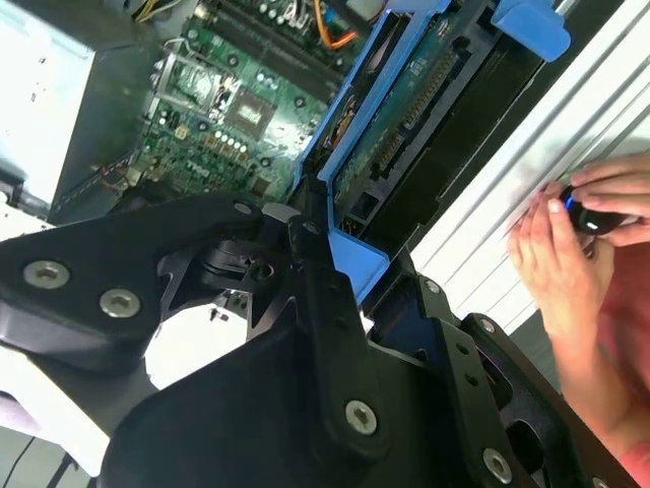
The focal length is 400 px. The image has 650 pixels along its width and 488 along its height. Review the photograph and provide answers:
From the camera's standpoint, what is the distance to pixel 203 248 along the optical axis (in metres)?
0.10

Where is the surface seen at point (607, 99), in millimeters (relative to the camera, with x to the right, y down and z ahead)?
(296, -149, 414)

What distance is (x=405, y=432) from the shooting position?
2.85 inches

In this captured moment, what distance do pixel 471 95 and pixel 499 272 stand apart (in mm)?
463

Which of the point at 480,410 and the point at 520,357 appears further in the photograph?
the point at 520,357

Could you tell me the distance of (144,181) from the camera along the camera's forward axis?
0.39m

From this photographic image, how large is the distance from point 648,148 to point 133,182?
1.826 feet

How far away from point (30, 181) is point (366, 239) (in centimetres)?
30.1

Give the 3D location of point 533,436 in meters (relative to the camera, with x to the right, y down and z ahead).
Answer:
(0.049, 0.045, 0.093)

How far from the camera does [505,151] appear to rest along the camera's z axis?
1.463 feet

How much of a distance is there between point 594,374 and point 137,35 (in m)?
0.66

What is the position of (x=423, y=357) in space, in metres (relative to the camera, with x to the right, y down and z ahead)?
(0.025, 0.029, 0.102)

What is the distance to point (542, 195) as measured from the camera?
1.506 ft

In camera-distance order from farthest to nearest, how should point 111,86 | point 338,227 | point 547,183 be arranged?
1. point 547,183
2. point 111,86
3. point 338,227

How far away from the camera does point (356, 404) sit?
0.07 m

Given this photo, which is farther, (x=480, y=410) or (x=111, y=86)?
(x=111, y=86)

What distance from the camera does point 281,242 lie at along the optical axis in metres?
0.12

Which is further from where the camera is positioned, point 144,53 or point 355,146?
point 144,53

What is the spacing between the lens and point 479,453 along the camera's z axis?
0.07 m

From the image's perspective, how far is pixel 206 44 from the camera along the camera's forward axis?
38.4 centimetres

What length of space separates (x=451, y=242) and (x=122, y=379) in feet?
1.58

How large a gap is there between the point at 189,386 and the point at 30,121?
311mm

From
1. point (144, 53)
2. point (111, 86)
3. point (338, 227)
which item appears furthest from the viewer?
point (144, 53)
